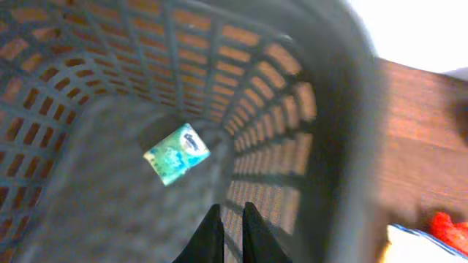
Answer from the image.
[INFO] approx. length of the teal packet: 7.1 cm.
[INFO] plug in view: No.
